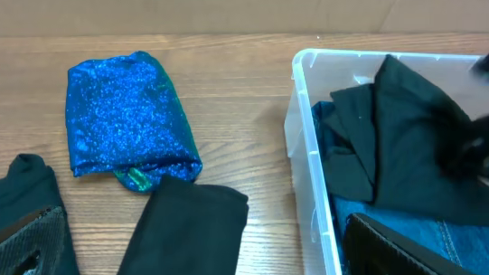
Q1. As a diptych made by cutting this image in two, which panel omits the long black garment at pixel (395, 118), right or left?
A1. left

Q2. If the camera wanted to lean toward the sparkly blue garment at pixel (130, 137), which way would it lean, left or right?
A2. left

Q3. With pixel x increasing to the right, is the image centre's x minus the container at pixel (329, 70)'s x-coordinate positive or negative?
A3. negative

